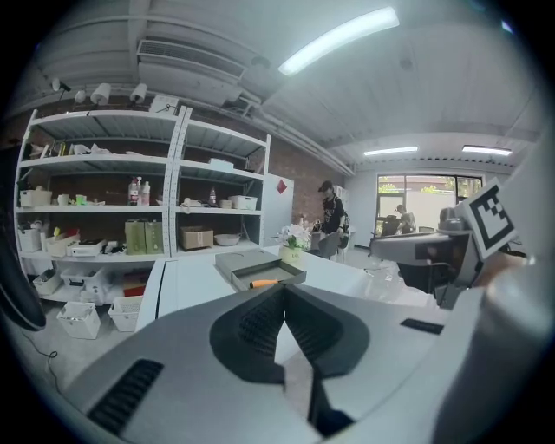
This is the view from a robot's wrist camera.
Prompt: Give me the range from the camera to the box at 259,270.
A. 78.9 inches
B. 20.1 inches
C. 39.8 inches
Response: B.

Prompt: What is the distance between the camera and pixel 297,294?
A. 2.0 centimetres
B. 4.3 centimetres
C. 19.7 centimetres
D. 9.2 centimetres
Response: D.

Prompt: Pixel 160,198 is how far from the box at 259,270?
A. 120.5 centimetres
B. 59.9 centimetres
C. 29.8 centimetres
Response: A.

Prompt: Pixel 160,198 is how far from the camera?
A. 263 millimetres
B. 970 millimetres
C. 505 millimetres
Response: B.

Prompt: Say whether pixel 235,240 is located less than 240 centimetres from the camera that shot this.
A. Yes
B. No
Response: A.

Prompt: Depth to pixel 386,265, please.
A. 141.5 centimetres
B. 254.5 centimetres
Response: B.

